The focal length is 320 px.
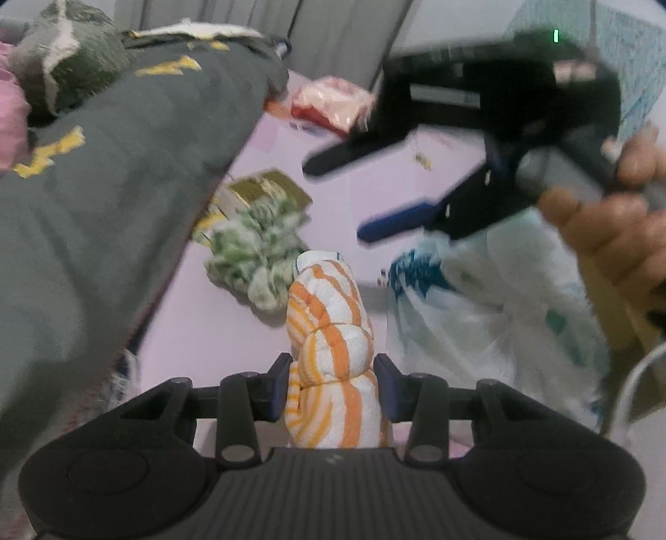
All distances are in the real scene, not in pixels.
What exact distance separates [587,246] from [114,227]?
0.274 metres

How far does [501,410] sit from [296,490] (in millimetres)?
56

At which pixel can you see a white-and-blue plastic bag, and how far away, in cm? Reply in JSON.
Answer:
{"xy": [480, 311], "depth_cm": 21.9}

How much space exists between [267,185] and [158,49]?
0.523 m

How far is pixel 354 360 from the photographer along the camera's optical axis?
0.128 m

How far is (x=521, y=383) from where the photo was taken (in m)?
0.187

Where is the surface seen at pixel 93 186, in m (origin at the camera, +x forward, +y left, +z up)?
(0.173, 0.167, 0.061)

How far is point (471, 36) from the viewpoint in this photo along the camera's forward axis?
1.537 m

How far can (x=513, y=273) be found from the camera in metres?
0.225

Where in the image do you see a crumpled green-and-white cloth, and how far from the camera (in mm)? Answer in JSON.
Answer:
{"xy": [253, 255], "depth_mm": 211}

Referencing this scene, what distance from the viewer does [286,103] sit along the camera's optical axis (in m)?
0.497

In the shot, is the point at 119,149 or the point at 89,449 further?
the point at 119,149

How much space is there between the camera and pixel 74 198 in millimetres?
160

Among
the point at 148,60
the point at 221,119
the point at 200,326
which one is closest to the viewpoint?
the point at 200,326

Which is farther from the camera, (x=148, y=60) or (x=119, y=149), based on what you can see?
(x=148, y=60)

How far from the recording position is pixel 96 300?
143 millimetres

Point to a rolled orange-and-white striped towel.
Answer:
[330,332]

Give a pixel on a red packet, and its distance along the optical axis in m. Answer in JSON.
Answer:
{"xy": [330, 105], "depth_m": 0.468}

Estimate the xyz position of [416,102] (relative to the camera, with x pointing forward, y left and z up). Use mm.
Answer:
(134, -39, 80)

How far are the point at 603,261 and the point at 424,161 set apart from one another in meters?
0.466

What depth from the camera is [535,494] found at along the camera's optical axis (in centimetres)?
3.9

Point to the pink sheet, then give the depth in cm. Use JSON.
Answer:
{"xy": [210, 332], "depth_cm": 19.8}
